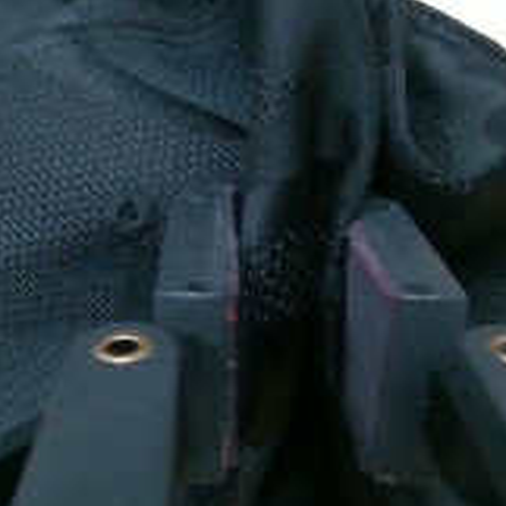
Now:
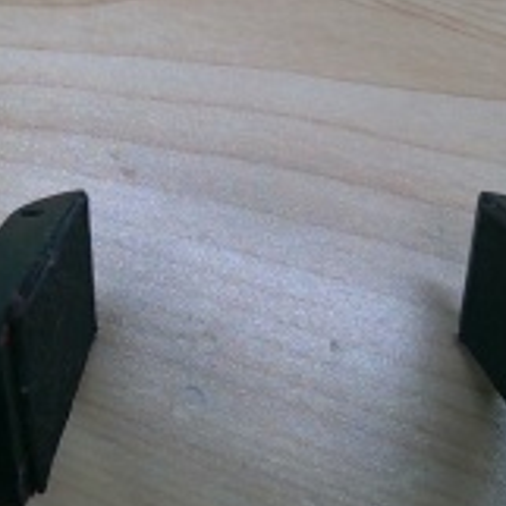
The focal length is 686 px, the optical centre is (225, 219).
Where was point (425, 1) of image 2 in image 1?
out of view
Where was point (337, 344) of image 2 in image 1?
out of view
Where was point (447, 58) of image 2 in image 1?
out of view
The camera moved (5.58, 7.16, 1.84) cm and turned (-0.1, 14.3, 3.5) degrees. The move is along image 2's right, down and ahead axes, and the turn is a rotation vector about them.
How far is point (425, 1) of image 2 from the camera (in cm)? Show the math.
In image 1: out of view, so can't triangulate
Estimated depth ≈ 14.0 cm
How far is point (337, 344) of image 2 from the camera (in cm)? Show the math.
In image 1: out of view, so can't triangulate
Estimated depth ≈ 10.4 cm
